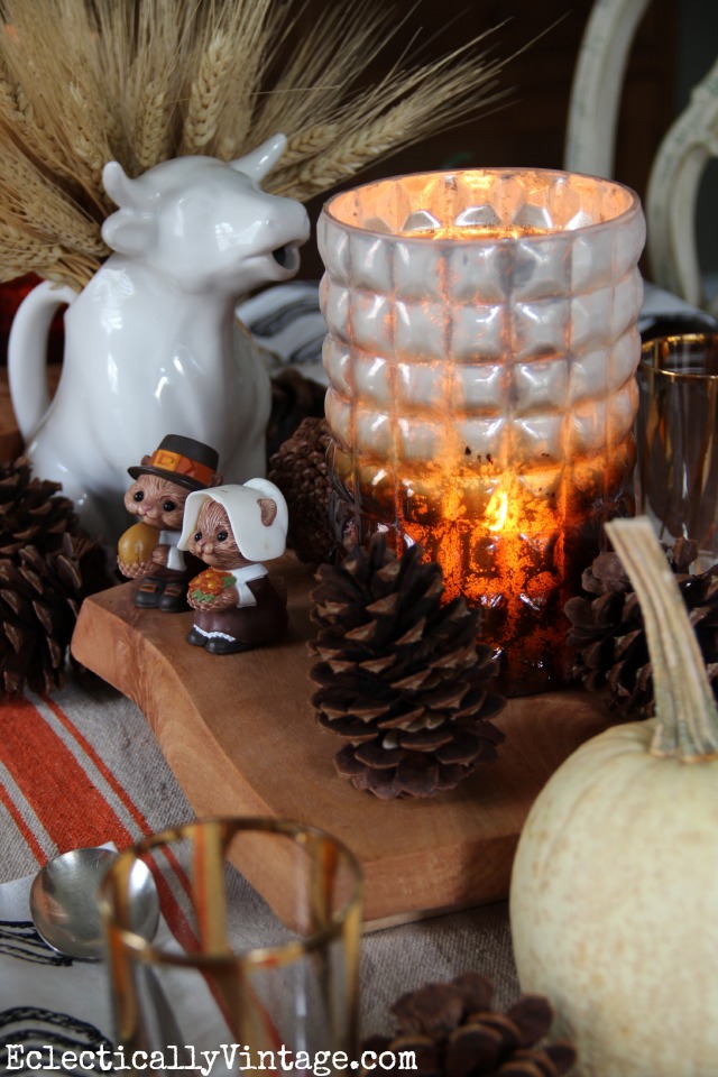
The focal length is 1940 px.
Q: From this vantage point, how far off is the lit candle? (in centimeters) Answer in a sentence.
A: Its depth is about 64.6 cm.
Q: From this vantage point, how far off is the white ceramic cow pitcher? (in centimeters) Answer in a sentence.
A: Its depth is about 80.8 cm.
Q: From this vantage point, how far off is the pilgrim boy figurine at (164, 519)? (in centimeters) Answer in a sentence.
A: Its depth is about 72.6 cm.
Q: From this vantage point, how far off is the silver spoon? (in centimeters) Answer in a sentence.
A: Its depth is about 64.1 cm.
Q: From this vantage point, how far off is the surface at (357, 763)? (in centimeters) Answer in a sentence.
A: Its depth is about 62.7 cm.
